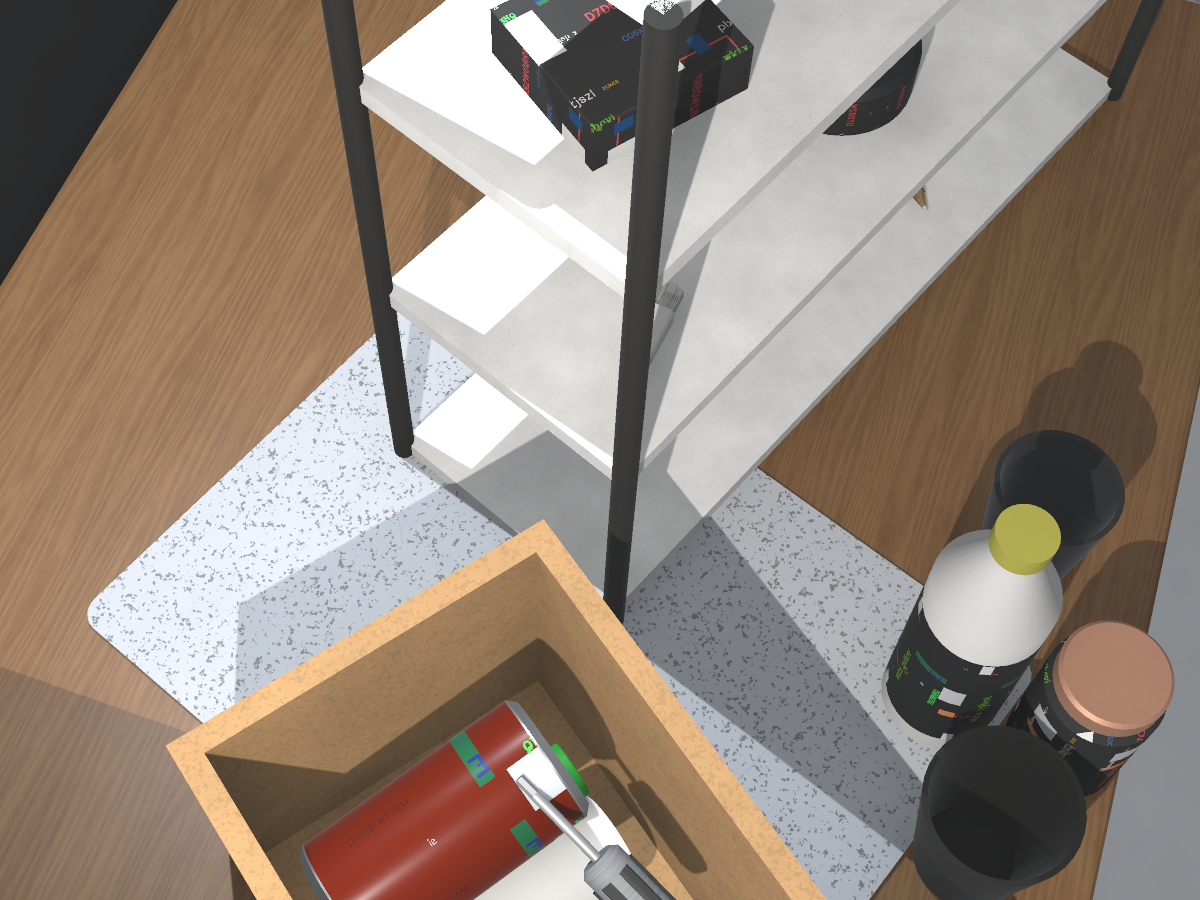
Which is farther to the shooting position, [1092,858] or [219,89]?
[219,89]

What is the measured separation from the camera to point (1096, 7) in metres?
0.994

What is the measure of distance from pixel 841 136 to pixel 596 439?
23.0cm

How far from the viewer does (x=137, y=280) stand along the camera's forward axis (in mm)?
1087

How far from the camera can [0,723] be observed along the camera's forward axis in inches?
37.29

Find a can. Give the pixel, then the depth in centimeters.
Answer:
(449, 818), 77.4 centimeters

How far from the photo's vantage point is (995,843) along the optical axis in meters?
0.923

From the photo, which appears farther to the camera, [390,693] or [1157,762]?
[1157,762]

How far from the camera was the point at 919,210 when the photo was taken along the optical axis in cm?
111.3

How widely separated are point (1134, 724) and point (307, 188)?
24.02 inches

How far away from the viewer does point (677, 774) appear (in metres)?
0.799

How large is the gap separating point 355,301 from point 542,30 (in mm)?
394

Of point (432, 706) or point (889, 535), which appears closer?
point (432, 706)

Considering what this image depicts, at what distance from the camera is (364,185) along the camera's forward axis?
31.39 inches

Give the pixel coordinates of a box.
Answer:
[602, 67]

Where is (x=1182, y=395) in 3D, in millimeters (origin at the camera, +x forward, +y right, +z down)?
(1067, 358, -34)

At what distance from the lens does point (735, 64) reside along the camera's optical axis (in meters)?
0.723

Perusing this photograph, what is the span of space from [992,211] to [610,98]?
47.9cm

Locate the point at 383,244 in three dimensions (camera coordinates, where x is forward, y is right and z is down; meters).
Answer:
(0.843, -0.105, -0.100)
